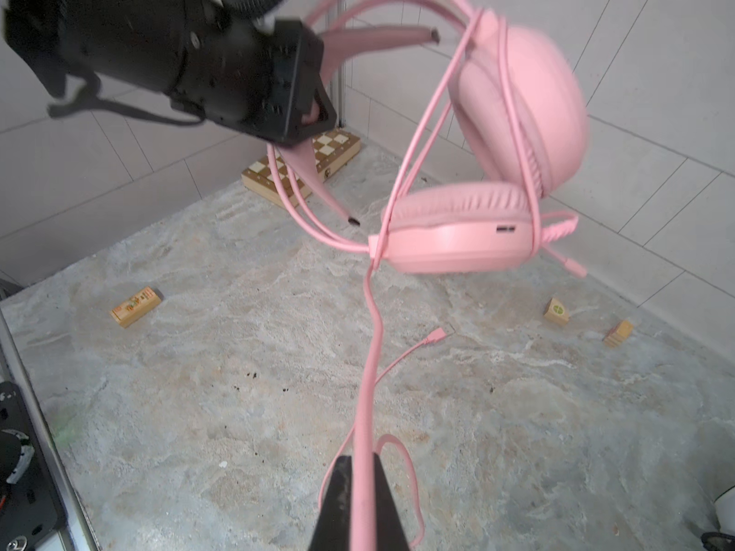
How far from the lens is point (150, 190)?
586 millimetres

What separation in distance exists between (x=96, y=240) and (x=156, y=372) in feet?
1.064

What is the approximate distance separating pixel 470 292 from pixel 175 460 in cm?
46.1

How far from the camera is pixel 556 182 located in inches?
7.73

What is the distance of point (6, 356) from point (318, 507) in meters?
0.468

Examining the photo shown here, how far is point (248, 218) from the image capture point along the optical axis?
58.0 cm

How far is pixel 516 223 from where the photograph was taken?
18.4 cm

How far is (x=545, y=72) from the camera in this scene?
0.586 ft

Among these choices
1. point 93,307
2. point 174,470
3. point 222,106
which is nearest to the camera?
point 222,106

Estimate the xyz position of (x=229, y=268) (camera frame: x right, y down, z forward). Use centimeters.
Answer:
(-23.1, -0.9, 50.9)

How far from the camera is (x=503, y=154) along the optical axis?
192mm

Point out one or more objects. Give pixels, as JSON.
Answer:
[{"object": "pink cable", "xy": [374, 343]}]

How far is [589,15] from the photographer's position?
42.1 centimetres

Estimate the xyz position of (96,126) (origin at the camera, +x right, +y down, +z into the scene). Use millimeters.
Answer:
(-423, -217, 484)

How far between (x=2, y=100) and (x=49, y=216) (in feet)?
0.524

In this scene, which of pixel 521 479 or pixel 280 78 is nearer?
pixel 280 78

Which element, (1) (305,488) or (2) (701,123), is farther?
(2) (701,123)

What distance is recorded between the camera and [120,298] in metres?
0.464
